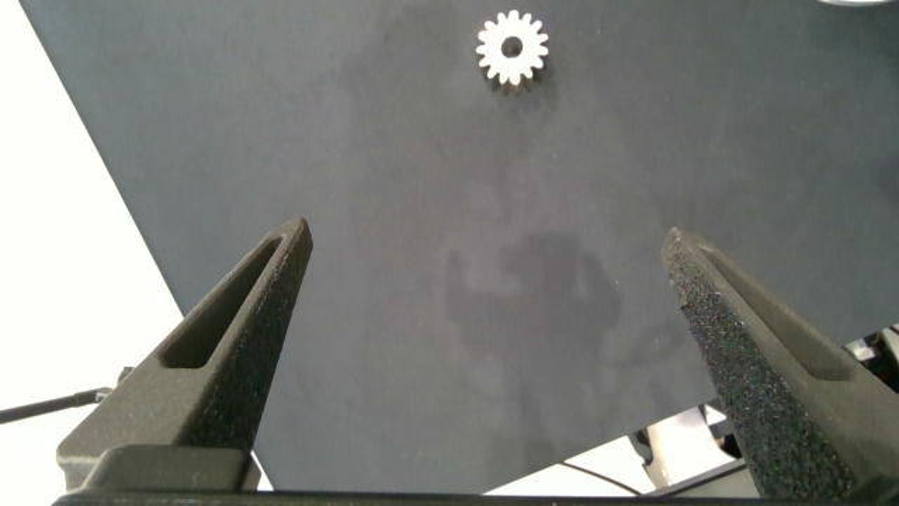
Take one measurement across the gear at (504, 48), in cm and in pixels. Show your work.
Physical size ≈ 4.9 cm
Edges: (476, 48), (547, 48)
Size in pixels = 547 − 476 = 71 px
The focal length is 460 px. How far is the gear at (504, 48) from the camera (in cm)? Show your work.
Distance = focal length × physical size ÷ size in pixels = 460 × 4.9 ÷ 71 = 31.7 cm
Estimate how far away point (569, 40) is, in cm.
34.6
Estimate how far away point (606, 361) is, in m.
0.360
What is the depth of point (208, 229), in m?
0.401
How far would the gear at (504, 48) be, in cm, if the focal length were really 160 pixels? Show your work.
Distance = focal length × physical size ÷ size in pixels = 160 × 4.9 ÷ 71 = 11.0 cm
